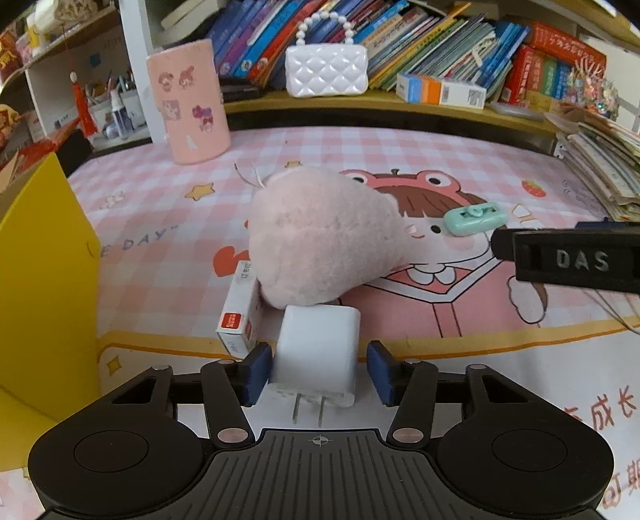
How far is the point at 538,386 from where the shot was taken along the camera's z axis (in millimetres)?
145

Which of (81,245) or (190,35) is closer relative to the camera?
(81,245)

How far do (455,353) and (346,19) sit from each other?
1.587 ft

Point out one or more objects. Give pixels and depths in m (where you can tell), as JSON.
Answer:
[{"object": "yellow box", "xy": [44, 280]}, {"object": "pink plush toy", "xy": [320, 236], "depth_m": 0.139}, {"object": "pink sticker-covered cylinder", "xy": [188, 104], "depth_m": 0.289}, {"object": "small white-and-red box", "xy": [242, 310], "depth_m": 0.158}, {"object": "white quilted purse", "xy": [326, 72], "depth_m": 0.365}, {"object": "white wall charger", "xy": [316, 352], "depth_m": 0.136}]

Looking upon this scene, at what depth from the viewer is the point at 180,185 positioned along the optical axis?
31.5cm

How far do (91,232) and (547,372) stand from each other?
15.79 inches

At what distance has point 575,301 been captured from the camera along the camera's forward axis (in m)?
0.185

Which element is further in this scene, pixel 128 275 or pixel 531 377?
pixel 128 275

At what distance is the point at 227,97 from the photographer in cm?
40.8

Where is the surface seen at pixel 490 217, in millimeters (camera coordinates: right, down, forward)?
(152, -53, 235)

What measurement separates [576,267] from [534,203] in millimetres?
266

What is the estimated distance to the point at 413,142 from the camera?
370 millimetres

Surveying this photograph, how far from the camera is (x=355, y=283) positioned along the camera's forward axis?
163 mm

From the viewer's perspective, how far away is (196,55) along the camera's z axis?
0.833 ft

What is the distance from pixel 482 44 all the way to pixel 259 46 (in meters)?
0.380

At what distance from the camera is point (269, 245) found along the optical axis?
0.142m

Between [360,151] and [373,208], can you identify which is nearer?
[373,208]

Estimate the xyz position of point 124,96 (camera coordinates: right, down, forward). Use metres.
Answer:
(-0.428, -0.388, 0.454)
